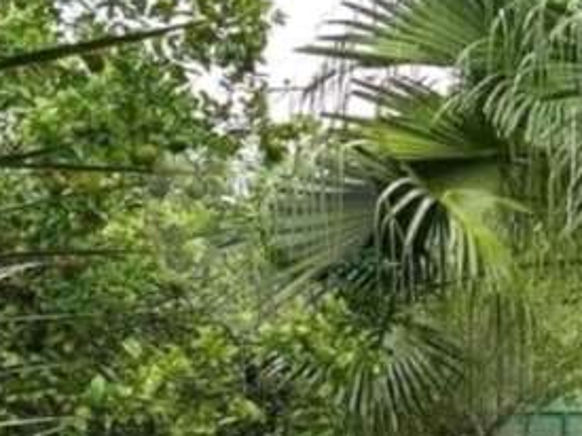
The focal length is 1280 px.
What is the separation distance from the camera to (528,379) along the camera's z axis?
546 cm

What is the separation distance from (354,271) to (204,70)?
1.00m

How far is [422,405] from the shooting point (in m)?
4.74

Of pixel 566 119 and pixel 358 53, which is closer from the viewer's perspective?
pixel 566 119

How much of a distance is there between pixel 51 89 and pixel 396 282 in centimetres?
155

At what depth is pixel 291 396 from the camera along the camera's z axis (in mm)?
4060

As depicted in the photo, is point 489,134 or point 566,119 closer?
point 566,119

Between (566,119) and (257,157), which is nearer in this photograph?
(566,119)

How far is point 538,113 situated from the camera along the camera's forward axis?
352cm

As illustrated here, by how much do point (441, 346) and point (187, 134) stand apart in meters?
1.53

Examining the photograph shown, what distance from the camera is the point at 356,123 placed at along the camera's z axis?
417 centimetres

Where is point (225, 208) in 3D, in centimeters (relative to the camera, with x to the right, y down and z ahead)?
(-22, -3, 430)

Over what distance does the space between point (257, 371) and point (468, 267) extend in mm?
736

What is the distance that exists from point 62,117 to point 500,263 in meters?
1.40

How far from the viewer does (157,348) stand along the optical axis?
359 cm

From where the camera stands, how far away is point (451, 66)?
13.7ft

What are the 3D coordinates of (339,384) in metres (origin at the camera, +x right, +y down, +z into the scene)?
(0.15, 0.52, 4.03)

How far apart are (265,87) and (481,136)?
0.74 m

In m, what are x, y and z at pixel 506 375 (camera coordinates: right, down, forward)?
(0.83, 0.61, 4.95)

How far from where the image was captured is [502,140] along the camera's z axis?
4.08 meters

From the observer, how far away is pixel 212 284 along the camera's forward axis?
161 inches
